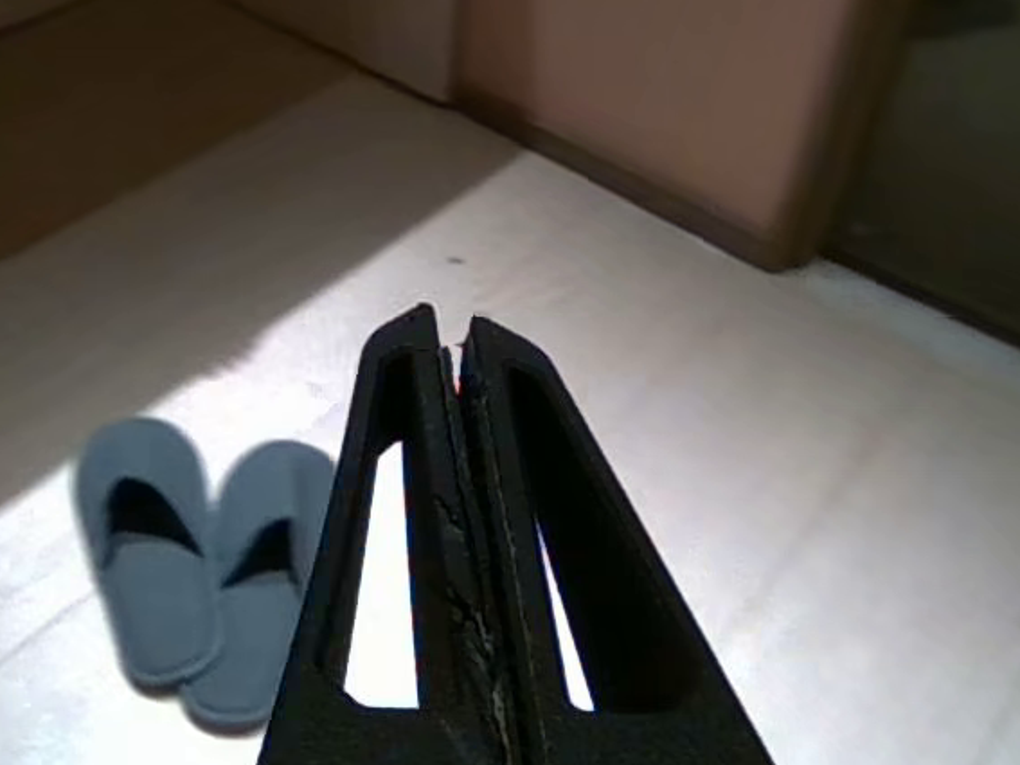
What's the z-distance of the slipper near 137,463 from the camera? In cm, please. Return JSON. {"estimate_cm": 101.0}
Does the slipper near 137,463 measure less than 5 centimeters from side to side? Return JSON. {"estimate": false}
